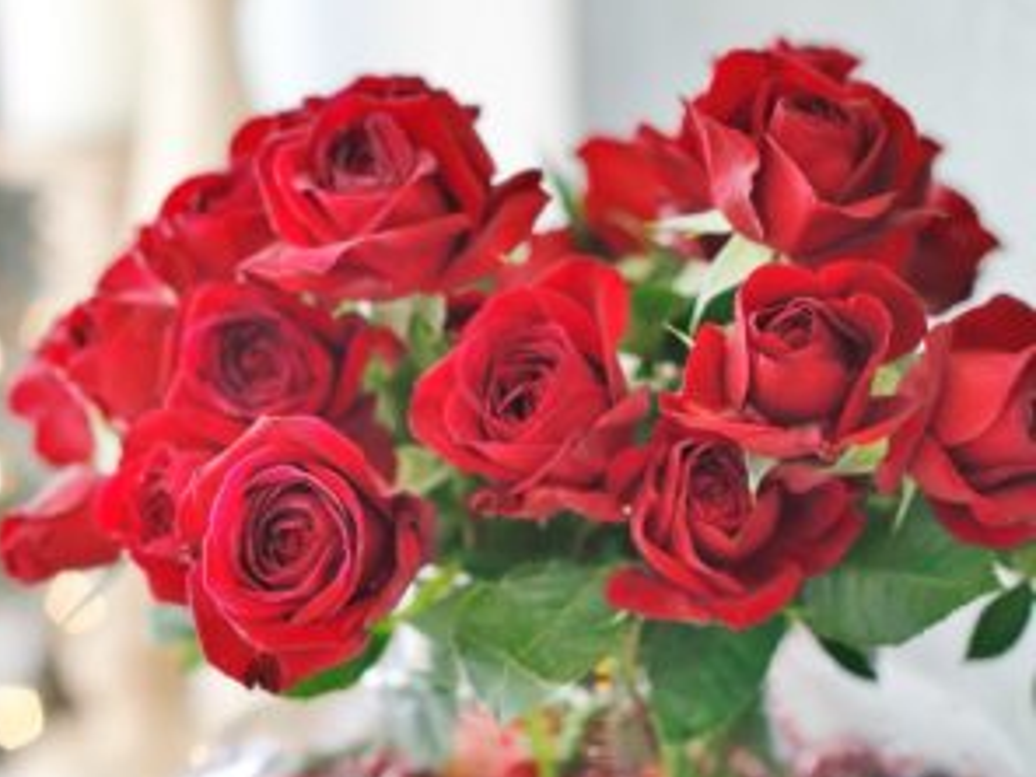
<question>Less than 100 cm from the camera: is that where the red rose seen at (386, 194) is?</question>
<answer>Yes</answer>
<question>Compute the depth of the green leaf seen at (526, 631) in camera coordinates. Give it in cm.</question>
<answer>86.7</answer>
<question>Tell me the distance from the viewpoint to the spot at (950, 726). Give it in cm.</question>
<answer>96.1</answer>
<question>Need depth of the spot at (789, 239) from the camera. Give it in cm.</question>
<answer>85.5</answer>
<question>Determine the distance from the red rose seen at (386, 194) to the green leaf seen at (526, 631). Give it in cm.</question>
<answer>9.4</answer>
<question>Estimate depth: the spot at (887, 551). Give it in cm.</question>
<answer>87.9</answer>
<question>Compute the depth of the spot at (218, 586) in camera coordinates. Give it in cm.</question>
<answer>84.9</answer>
